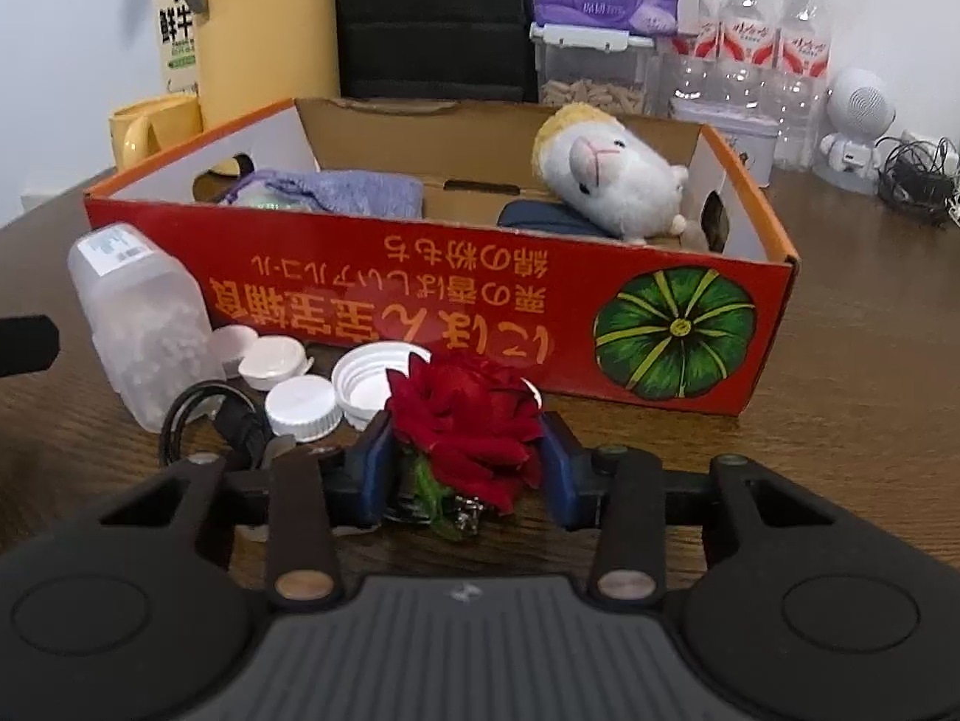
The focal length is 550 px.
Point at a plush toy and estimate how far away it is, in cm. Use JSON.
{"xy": [615, 183], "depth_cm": 24.4}
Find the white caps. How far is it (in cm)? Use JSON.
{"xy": [335, 390], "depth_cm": 19.7}
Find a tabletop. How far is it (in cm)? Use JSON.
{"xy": [873, 426], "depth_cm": 18.8}
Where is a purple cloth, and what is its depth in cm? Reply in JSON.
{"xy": [335, 190], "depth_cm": 27.7}
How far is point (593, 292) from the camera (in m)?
0.19
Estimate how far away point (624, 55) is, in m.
0.43
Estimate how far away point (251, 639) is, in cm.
4.6
